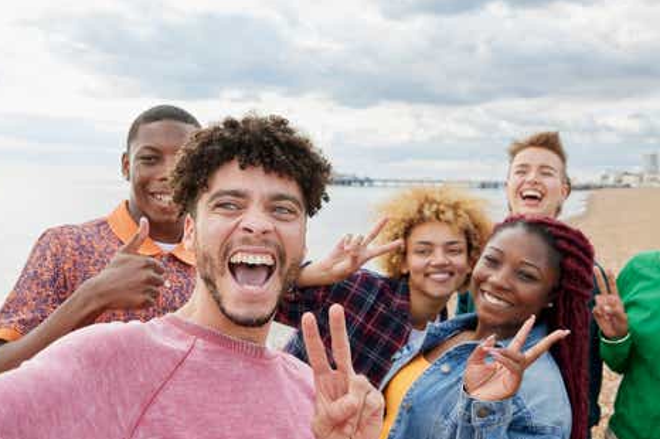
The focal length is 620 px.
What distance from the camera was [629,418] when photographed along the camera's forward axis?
150 inches

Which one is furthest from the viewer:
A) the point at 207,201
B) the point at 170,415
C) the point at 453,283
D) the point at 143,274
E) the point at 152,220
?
the point at 453,283

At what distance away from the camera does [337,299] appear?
12.3 feet

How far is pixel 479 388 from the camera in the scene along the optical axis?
8.48ft

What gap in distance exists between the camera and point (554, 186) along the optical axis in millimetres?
4939

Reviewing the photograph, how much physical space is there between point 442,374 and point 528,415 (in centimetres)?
51

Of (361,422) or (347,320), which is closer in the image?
(361,422)

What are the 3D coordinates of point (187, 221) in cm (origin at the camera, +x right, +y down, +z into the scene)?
(-57, 1, 246)

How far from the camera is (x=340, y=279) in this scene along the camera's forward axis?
359 centimetres

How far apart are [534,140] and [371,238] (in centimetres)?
195

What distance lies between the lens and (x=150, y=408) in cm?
159

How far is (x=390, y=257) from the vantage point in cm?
435

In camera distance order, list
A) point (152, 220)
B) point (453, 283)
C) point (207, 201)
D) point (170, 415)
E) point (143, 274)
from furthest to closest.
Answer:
1. point (453, 283)
2. point (152, 220)
3. point (143, 274)
4. point (207, 201)
5. point (170, 415)

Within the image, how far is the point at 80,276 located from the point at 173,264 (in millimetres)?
517

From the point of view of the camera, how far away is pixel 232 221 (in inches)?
84.9

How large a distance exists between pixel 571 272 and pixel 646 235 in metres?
35.7

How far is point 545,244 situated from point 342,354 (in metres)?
1.83

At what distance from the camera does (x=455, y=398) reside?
283 cm

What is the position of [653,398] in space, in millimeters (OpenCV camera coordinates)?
(1821, 1014, 3667)

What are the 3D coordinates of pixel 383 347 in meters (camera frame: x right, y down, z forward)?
(0.31, 0.76, 3.72)

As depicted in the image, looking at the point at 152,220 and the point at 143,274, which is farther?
the point at 152,220

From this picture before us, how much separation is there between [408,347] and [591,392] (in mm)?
1110

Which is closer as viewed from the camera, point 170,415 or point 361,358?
point 170,415
